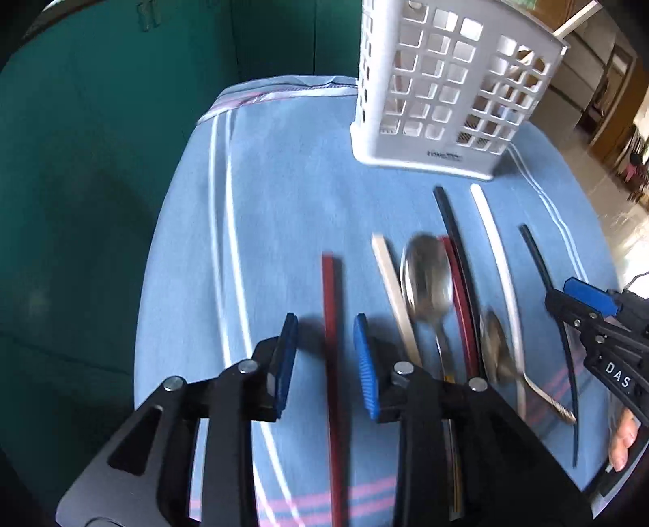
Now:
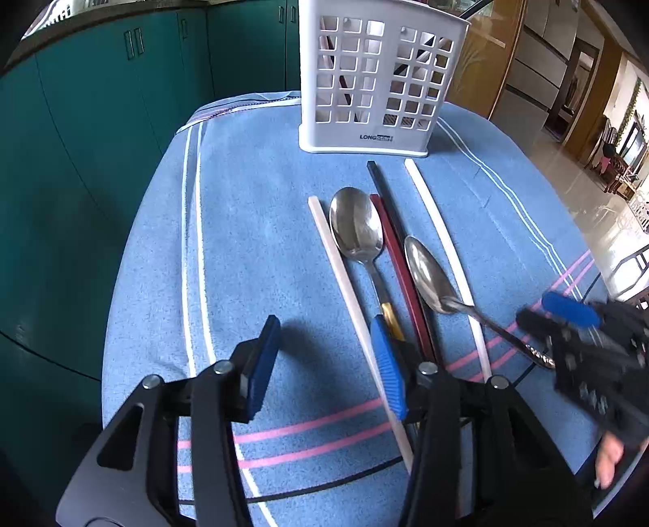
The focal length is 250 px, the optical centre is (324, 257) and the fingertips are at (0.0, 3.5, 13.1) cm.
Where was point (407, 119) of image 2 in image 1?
[481, 140]
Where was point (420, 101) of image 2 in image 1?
[500, 123]
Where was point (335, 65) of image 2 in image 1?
[415, 66]
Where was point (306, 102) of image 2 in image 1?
[371, 107]
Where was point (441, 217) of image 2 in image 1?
[505, 261]
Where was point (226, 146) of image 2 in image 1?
[263, 147]
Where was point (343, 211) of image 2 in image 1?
[418, 266]
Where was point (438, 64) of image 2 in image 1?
[527, 85]
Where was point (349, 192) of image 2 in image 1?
[425, 243]
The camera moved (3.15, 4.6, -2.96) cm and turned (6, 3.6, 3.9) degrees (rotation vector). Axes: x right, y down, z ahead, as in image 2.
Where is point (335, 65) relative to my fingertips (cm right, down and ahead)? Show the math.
In image 1: (415, 66)
Lens distortion: too large to triangulate
Depth ≈ 15.5 cm
Right of the camera ≈ 0.8 cm
Down from the camera ≈ -15.2 cm
From the fingertips = (right, down, depth) − fingertips = (0.8, -15.2, 15.5) − (0.0, 3.5, 13.1) = (0.8, -18.7, 2.4) cm
Between the fingers? no
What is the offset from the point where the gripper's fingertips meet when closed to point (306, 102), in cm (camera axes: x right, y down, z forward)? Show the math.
In image 1: (371, 107)
Lens distortion: too large to triangulate
Depth ≈ 18.7 cm
Right of the camera ≈ -1.6 cm
Down from the camera ≈ -13.5 cm
From the fingertips = (right, down, depth) − fingertips = (-1.6, -13.5, 18.7) − (0.0, 3.5, 13.1) = (-1.6, -17.0, 5.6) cm
Between the fingers? no
